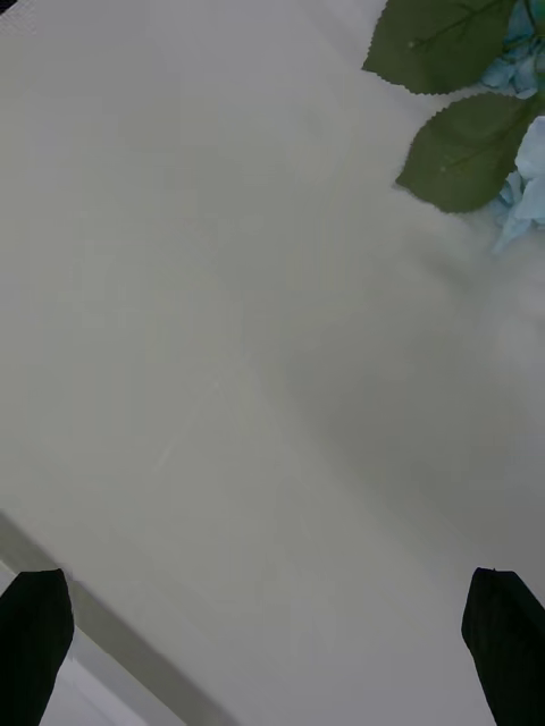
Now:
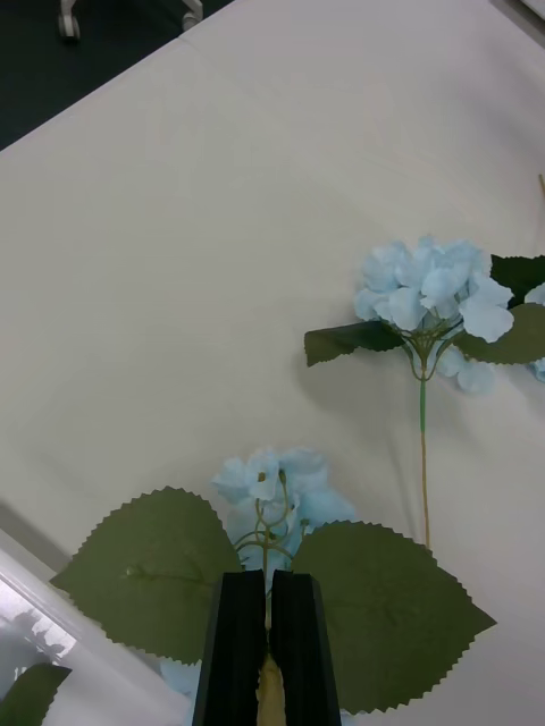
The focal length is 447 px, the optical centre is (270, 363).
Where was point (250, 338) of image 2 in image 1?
[255, 319]
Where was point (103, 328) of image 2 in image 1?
[80, 296]
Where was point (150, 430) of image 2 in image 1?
[126, 421]
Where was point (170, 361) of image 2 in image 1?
[156, 341]
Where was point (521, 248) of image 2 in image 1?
out of view
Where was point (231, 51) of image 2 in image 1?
out of view
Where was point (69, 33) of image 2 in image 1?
out of view
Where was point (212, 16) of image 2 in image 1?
out of view
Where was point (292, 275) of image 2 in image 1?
[321, 236]
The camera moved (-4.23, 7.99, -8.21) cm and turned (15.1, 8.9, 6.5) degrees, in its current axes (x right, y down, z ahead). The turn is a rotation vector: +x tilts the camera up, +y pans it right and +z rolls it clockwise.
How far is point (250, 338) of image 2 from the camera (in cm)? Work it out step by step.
Same point in image 1: (255, 319)
Lens distortion: small
Without the rotation = (255, 319) rotated by (-15.1, -8.9, -6.5) degrees = (186, 444)
Shift in y = 444 - 338 = 106 px
Pixels from centre = 444 - 363 = 81 px
Depth = (focal length * move down - pixels from centre * move ahead) / shift = (447 * 7.99 - 81 * (-8.21)) / 106 = (3571.53 - (-665.01)) / 106 = 4236.54 / 106 = 40.0 cm
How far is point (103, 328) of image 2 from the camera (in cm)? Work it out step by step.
Same point in image 1: (80, 296)
Lens distortion: small
Without the rotation = (80, 296) rotated by (-15.1, -8.9, -6.5) degrees = (-9, 442)
Shift in y = 442 - 328 = 114 px
Pixels from centre = 442 - 363 = 79 px
Depth = (focal length * move down - pixels from centre * move ahead) / shift = (447 * 7.99 - 79 * (-8.21)) / 114 = (3571.53 - (-648.59)) / 114 = 4220.12 / 114 = 37.0 cm
